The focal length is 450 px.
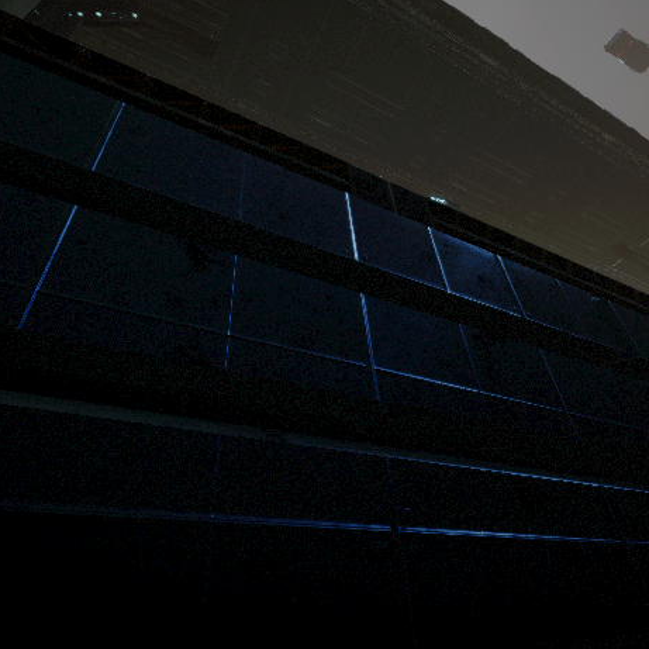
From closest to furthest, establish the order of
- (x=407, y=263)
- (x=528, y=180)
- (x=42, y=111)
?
(x=42, y=111) → (x=407, y=263) → (x=528, y=180)

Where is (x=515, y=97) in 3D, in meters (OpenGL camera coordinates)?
(6.35, 7.54, -14.25)

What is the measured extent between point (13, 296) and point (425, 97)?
15.0 meters

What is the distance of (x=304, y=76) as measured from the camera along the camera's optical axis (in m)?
13.2

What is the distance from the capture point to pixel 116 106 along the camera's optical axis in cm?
250

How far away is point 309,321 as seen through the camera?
2281 mm

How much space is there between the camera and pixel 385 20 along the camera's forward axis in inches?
475

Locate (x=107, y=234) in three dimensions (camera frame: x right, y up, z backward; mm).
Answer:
(-961, 406, -1991)

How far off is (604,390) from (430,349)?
1.65 metres

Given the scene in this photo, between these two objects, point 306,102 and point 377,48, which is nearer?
point 377,48

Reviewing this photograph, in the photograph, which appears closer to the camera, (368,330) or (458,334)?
(368,330)

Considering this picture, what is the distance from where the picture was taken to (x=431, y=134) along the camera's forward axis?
15.0m

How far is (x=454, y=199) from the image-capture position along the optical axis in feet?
56.9

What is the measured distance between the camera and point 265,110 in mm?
14058

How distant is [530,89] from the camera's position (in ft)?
46.9

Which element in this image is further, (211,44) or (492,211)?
(492,211)

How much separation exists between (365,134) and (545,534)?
14721 mm

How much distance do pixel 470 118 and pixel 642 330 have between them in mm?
12574

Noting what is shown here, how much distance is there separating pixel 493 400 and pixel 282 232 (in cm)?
156

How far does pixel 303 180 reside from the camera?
9.81ft

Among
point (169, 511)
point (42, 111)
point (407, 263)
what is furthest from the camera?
point (407, 263)

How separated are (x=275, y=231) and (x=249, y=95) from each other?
42.8 feet

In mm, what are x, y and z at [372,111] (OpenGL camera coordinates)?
(1570, 7006, -14247)
